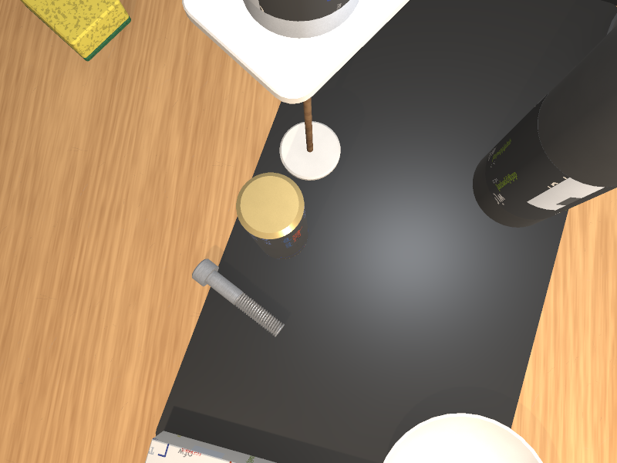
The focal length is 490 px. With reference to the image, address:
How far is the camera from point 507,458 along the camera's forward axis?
450mm

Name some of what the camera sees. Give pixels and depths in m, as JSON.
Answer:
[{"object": "bolt", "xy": [234, 295], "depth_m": 0.474}, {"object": "can", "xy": [274, 214], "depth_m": 0.371}]

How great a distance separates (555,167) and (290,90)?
21.5cm

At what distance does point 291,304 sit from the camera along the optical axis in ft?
1.611

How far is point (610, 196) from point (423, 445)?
0.317m

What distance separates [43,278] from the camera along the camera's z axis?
1.650 ft

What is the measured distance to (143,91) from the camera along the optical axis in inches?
21.18

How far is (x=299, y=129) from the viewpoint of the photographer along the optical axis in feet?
1.692

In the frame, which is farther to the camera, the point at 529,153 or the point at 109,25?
the point at 109,25

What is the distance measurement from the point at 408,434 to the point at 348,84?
360mm

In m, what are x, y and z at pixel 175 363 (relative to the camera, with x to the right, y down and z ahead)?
(-0.133, 0.131, 0.485)

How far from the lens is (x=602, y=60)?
0.913ft

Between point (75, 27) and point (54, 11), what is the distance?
0.031 metres

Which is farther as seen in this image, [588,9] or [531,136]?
[588,9]

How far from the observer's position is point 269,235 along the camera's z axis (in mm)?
370

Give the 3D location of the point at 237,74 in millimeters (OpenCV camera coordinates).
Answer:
(-78, -174, 539)

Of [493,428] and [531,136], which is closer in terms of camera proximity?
[531,136]

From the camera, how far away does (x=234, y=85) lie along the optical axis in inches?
21.13
